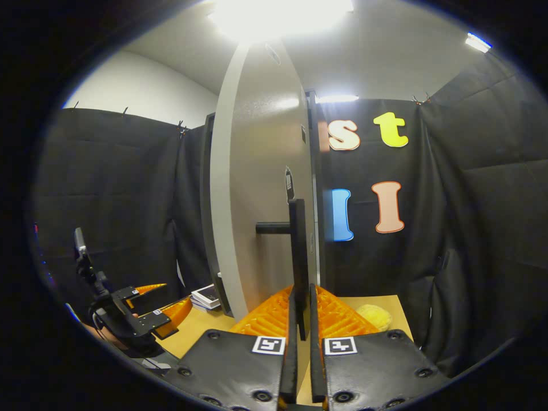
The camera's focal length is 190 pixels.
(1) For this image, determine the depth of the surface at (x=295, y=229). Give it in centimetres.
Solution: 11.8 centimetres or so.
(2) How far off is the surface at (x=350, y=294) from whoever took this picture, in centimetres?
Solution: The camera is 80.4 centimetres from the surface at (x=350, y=294).
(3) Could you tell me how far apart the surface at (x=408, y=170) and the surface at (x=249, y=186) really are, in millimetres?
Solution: That's roughly 943 millimetres.
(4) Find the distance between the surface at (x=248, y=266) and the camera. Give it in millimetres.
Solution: It's about 121 millimetres away.
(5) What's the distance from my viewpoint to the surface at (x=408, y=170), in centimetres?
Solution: I'd say 73.6 centimetres.
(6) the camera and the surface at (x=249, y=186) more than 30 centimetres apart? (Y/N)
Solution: N
